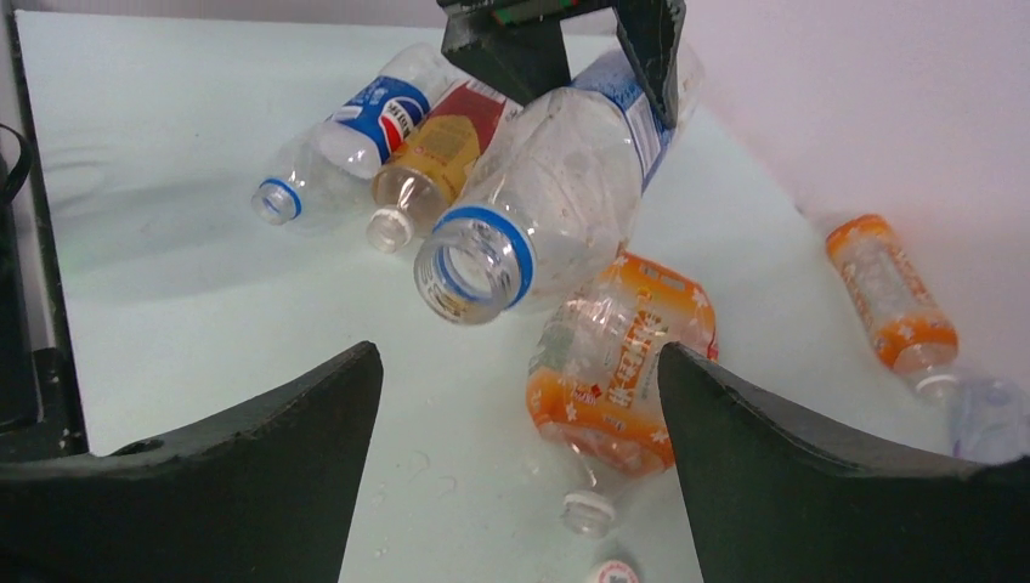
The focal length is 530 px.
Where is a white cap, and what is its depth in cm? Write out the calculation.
Position in the image: (391, 227)
Edges: (373, 214), (405, 245)
Apparent size = sqrt((405 - 373)^2 + (245 - 214)^2) = 45 px
Real size ≈ 3.0 cm
Depth = focal length * real size / apparent size = 530 * 3.0 / 45 = 35.3 cm
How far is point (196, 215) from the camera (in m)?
0.356
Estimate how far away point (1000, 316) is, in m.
0.519
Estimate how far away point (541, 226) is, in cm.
14.9
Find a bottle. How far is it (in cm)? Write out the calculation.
Position in the image: (641, 309)
Edges: (565, 504), (661, 266)
Apparent size = sqrt((661 - 565)^2 + (504 - 266)^2) = 257 px
Real size ≈ 17.3 cm
Depth = focal length * real size / apparent size = 530 * 17.3 / 257 = 35.7 cm
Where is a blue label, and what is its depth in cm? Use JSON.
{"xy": [384, 112], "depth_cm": 40.5}
